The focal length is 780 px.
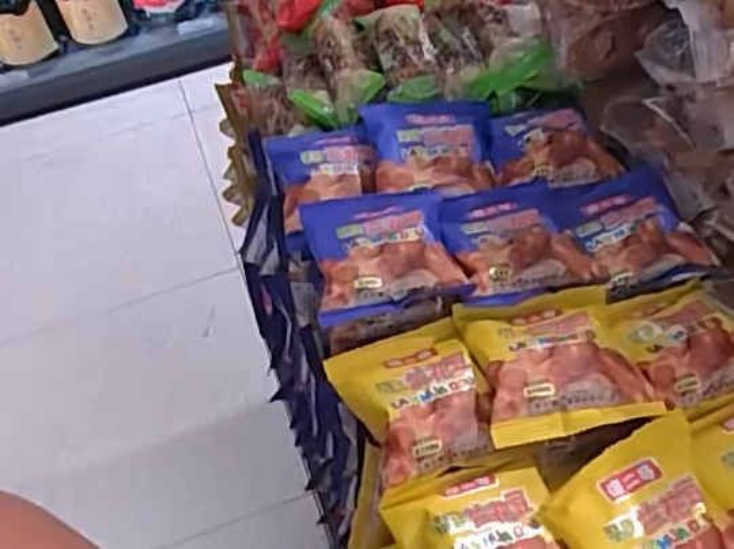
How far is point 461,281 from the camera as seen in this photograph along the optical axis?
431 millimetres

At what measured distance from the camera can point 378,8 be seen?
0.58 metres

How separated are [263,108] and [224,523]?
1.10 meters

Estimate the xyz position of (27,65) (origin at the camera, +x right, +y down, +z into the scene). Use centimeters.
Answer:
(-88.1, -54.2, 203.7)

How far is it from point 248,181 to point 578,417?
402mm

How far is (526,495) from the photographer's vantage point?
1.236 feet

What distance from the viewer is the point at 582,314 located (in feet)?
1.39

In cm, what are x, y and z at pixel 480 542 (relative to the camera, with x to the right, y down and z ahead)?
(5.1, 12.1, 35.3)

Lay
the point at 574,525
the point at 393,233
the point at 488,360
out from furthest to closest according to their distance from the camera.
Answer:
1. the point at 393,233
2. the point at 488,360
3. the point at 574,525

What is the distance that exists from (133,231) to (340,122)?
65.45 inches

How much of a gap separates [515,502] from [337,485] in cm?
23.2

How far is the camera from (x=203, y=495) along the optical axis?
152.7 centimetres

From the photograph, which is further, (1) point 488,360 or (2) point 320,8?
(2) point 320,8

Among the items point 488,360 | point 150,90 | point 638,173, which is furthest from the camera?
point 150,90

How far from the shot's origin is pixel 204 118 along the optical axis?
7.014 ft

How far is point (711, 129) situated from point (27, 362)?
1.57 meters

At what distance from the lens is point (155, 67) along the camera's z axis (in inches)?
84.05

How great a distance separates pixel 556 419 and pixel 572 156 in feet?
0.66

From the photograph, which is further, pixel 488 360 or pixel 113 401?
pixel 113 401

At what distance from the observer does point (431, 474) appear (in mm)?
376

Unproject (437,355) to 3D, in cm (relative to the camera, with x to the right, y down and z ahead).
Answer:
(3.8, 4.3, 42.0)

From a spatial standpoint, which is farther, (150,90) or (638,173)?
(150,90)

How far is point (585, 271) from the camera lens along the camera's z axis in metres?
0.45
